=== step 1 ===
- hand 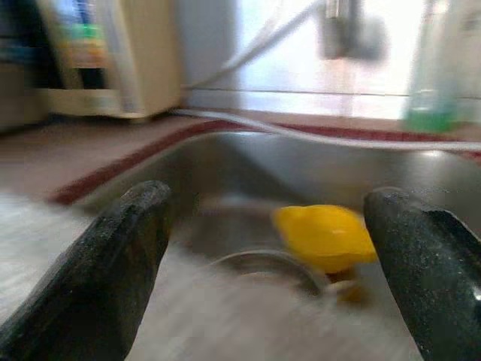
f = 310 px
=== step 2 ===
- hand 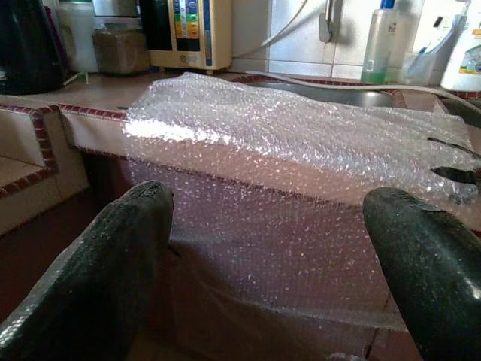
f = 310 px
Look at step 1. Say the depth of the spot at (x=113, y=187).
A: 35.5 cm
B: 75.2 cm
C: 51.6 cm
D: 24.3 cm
A
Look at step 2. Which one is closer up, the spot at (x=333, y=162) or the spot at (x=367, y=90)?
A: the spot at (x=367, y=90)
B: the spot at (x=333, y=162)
B
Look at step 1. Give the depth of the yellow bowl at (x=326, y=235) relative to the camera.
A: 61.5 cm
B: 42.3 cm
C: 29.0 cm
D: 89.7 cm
B
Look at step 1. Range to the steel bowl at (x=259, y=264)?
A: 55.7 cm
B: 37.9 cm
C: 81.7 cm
B
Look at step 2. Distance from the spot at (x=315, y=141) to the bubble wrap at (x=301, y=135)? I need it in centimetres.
2.0 cm.
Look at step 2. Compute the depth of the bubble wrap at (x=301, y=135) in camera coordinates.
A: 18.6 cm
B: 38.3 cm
B
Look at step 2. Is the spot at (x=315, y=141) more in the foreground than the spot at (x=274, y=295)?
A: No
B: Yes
B
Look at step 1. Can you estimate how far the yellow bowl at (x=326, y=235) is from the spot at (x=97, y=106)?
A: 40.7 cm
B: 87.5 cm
A
